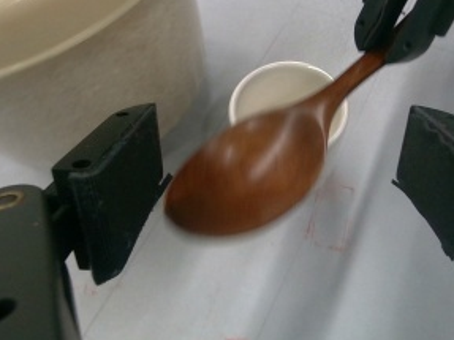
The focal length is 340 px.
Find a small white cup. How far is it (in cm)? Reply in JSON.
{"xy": [282, 83], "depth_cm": 20.4}
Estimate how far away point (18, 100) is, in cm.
15.2
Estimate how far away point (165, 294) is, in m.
0.21
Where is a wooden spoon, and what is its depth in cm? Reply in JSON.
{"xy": [247, 177], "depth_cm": 11.3}
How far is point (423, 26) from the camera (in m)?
0.14
